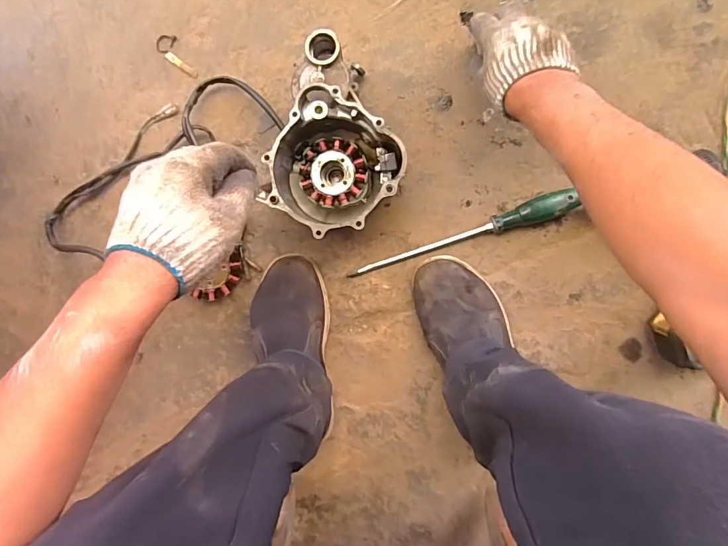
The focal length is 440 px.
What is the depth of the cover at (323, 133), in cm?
53.6
